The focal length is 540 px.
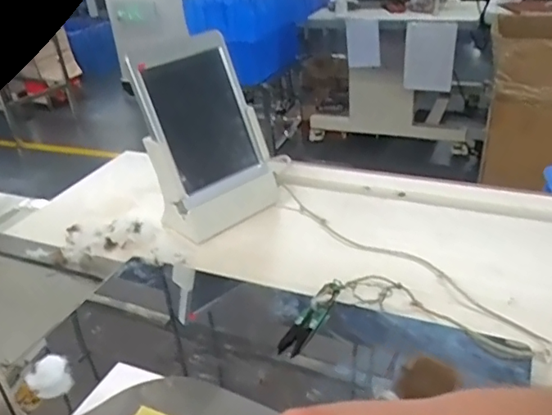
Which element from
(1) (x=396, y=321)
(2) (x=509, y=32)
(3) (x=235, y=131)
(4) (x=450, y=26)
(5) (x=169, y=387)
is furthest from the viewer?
(4) (x=450, y=26)

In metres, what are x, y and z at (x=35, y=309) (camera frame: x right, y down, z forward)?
(-0.267, 0.113, 0.595)

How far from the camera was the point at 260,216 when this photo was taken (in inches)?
30.51

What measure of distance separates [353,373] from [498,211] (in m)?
0.37

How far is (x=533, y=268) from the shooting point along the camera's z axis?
0.62m

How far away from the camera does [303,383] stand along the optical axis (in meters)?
0.48

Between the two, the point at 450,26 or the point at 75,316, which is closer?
the point at 75,316

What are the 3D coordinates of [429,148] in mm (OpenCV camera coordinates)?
(816, -315, 2847)

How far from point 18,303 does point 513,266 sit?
0.57 metres

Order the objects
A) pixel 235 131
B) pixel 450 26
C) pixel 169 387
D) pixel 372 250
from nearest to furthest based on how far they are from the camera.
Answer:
pixel 169 387 < pixel 372 250 < pixel 235 131 < pixel 450 26

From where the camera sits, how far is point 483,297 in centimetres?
57.5

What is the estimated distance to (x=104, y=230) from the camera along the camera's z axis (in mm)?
734

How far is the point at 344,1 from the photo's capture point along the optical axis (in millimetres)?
2475

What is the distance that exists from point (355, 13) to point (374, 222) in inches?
81.17

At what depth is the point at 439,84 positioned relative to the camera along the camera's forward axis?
8.632 ft

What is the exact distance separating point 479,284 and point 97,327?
1.362ft

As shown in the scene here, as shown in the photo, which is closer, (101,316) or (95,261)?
(101,316)

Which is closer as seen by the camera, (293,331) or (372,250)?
(293,331)

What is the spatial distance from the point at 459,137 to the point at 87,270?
233.5 centimetres

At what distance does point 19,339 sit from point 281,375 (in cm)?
27.8

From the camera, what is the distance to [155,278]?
25.38 inches

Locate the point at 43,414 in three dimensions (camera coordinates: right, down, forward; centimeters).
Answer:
(-19.8, 17.6, 45.7)

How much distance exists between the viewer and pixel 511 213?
2.385 feet
